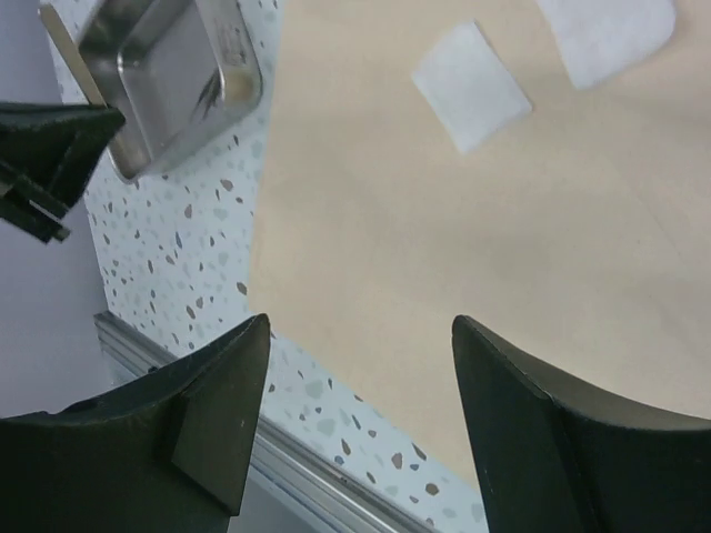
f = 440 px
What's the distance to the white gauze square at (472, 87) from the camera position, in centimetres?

26.0 cm

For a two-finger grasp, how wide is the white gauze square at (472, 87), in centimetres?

4.9 cm

